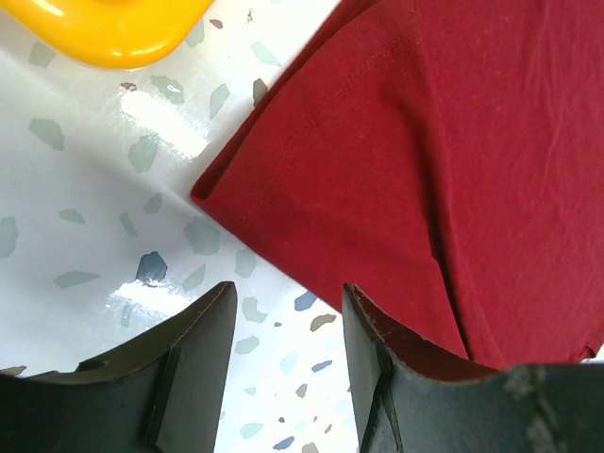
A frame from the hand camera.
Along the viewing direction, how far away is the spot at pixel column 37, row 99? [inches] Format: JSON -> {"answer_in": 4.7}
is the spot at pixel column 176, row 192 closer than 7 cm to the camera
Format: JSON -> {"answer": false}
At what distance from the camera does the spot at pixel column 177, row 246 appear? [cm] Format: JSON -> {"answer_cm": 16.0}
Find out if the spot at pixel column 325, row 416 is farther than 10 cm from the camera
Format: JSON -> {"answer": true}
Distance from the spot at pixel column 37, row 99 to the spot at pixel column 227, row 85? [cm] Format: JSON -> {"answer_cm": 6.6}
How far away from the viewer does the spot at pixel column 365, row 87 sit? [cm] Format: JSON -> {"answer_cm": 18.7}
